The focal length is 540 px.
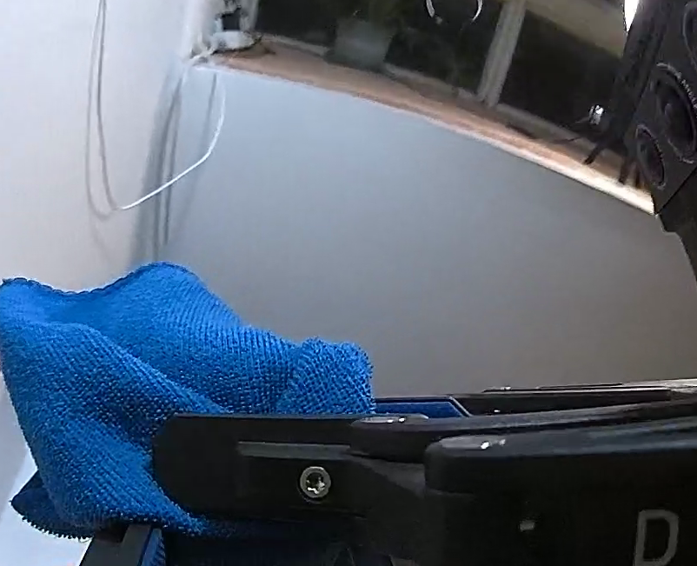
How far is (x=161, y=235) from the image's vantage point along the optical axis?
0.691 m

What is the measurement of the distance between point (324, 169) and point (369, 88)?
0.685ft

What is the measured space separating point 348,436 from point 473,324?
753 millimetres

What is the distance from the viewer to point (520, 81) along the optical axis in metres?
1.331

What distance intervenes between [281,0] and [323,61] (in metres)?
0.296

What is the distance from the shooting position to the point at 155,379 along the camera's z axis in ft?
0.347

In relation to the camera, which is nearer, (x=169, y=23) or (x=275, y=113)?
(x=169, y=23)

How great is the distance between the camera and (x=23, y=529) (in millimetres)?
243

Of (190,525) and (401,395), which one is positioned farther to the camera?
(401,395)

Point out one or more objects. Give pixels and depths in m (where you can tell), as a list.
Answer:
- window sill (363, 79)
- bunched blue cloth (146, 392): 0.103 m

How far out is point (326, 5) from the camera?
1.206 meters

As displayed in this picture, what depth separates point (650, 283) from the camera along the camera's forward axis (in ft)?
2.640

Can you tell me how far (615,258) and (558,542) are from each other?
2.768 feet

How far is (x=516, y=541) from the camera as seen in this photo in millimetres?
42

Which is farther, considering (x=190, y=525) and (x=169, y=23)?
(x=169, y=23)

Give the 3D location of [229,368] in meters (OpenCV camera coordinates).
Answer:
(-0.026, 0.019, 0.115)

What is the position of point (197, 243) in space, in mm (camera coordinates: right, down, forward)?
(-202, -55, 704)

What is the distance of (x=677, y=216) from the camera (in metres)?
0.110
